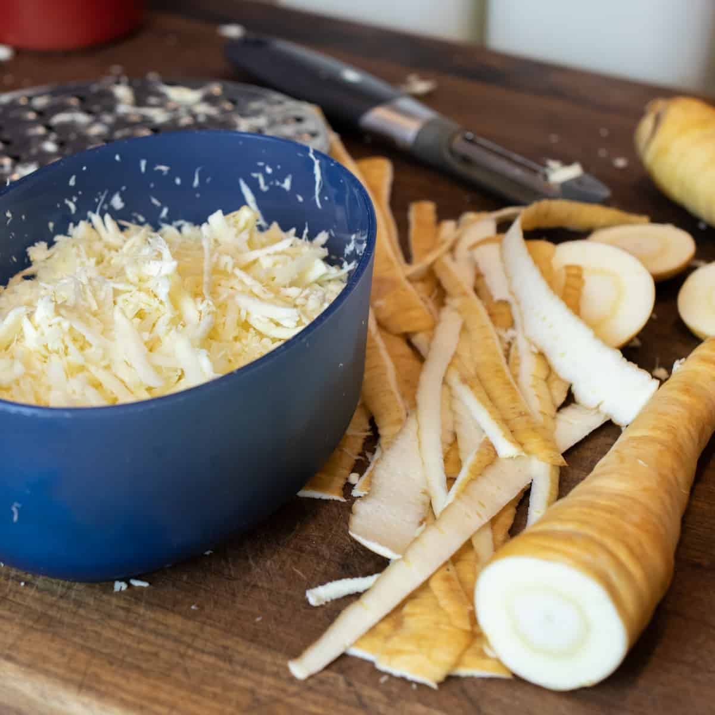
Can I get the width of the vegetable peeler? No need to be exact.
21 millimetres

Give your best guess for how wide the parsnip peel at (572, 341) is. No need to be exact.
17 millimetres

Actual length of the vegetable peeler, please. No need to be exact.
179 millimetres

Depth of the parsnip peel at (572, 341) from the viewer? No need to be exact.
477 millimetres

